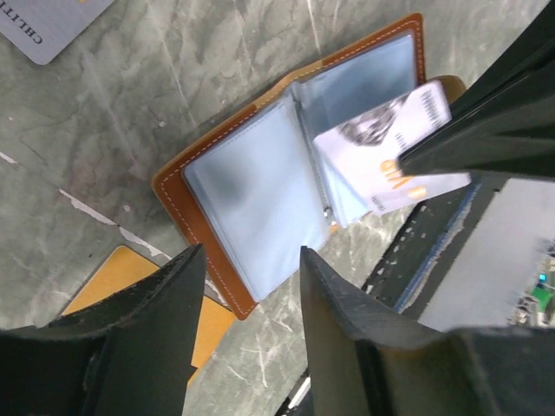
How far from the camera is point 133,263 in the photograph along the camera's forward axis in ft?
0.515

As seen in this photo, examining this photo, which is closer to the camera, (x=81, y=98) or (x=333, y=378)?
(x=333, y=378)

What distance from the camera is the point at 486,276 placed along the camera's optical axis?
0.491 m

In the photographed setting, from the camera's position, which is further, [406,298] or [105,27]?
[406,298]

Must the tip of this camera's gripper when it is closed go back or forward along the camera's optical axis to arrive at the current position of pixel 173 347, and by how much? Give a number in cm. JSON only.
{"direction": "back", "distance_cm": 5.0}

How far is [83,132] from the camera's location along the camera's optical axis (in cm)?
12.9

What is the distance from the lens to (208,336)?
20.1 centimetres

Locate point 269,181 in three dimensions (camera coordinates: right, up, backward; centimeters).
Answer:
(-0.4, 1.3, -18.1)

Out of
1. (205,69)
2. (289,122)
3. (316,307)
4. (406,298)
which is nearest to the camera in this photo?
(316,307)

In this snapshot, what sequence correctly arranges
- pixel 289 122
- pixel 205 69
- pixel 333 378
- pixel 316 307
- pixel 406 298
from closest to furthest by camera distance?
pixel 333 378, pixel 316 307, pixel 205 69, pixel 289 122, pixel 406 298

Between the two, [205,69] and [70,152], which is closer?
[70,152]

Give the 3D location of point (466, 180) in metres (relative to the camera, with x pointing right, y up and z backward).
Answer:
(0.100, 0.014, -0.200)

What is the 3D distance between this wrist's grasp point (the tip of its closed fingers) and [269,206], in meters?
0.042

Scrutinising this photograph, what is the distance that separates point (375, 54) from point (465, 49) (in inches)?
5.33

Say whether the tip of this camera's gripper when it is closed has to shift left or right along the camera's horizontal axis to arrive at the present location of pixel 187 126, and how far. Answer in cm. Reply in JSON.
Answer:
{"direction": "left", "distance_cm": 2.7}

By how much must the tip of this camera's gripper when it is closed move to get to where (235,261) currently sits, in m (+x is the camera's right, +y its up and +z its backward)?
(-0.011, -0.008, -0.036)

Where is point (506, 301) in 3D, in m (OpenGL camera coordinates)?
(0.373, -0.152, -0.616)

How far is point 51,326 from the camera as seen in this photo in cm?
7.0

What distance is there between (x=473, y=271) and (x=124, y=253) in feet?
1.370

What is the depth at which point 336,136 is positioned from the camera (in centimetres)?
16.6

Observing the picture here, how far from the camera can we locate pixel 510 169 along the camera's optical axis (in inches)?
6.82

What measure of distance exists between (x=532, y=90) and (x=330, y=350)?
126 millimetres

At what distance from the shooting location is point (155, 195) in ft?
0.506

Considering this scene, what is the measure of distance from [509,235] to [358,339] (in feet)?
1.718

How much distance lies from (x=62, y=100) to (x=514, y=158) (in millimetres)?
188

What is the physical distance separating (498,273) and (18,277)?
566 mm

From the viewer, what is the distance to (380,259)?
0.298 metres
